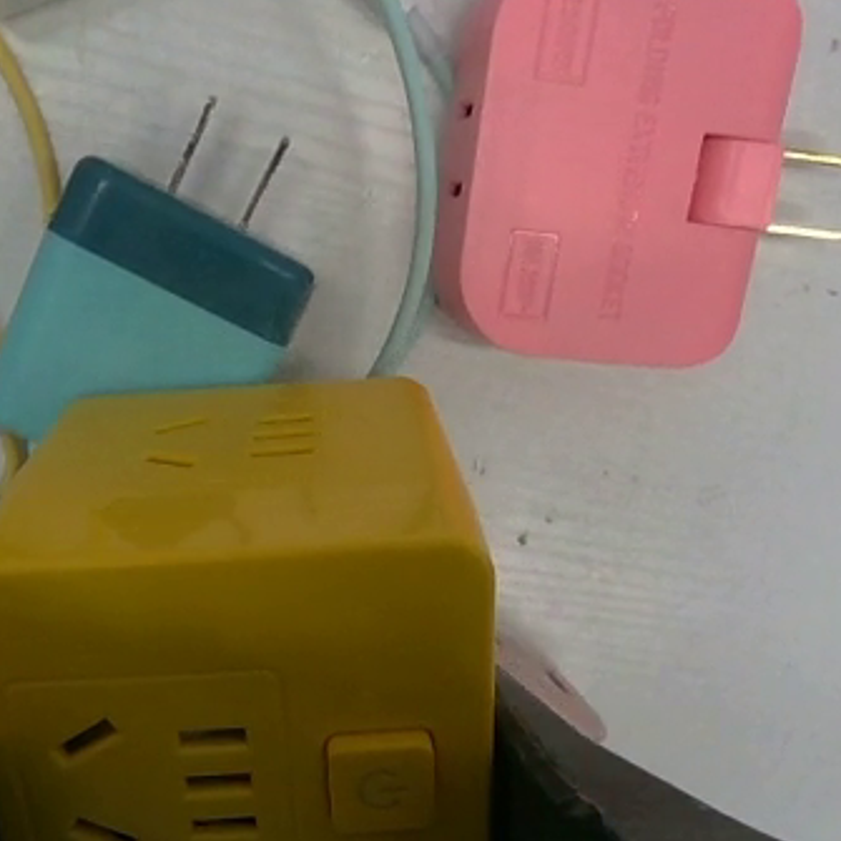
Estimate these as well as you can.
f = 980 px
Find the true width of the small square button. Answer in a sentence.
To fit around the small square button, the fingers should spread 1.2 centimeters.
camera to the small square button distance pls
Answer in a sentence.
Seen from the camera, the small square button lies at a depth of 10.6 centimeters.
Depth estimate for the yellow cube socket, please. Answer in a sentence.
The distance from the camera to the yellow cube socket is 10.2 centimeters.
